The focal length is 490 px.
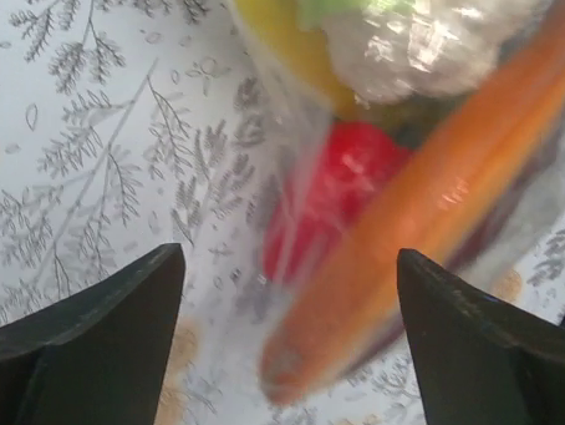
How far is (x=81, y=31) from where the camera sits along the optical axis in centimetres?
23.1

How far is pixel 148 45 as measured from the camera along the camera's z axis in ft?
0.786

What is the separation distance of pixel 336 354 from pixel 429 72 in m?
0.107

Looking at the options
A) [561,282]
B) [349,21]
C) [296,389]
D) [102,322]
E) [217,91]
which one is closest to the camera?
[102,322]

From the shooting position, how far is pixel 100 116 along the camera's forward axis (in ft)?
0.792

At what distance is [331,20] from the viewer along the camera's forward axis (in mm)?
165

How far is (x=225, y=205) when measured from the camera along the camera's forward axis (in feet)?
0.878

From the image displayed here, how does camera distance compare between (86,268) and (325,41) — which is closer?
(325,41)

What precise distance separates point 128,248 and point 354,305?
13.6cm

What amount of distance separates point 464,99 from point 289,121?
0.343 feet

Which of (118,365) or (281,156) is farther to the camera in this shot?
(281,156)

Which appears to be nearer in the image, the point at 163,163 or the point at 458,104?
the point at 458,104

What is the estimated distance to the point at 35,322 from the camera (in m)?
0.087

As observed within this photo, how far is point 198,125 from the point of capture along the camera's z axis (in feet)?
0.835

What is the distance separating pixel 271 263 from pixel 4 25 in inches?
6.64

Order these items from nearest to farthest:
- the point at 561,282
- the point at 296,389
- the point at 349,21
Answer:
the point at 349,21 < the point at 296,389 < the point at 561,282

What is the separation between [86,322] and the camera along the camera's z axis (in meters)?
0.087

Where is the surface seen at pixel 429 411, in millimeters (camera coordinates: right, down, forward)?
(34, 45, 111)

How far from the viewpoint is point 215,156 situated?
26.0 centimetres

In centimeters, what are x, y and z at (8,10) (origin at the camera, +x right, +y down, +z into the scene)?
(-12.6, -9.2, 22.1)

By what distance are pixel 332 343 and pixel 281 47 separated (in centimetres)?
11.4

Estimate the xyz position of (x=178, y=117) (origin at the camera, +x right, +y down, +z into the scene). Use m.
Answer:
(-0.053, -0.049, 0.251)

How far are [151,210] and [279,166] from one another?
7.3 centimetres
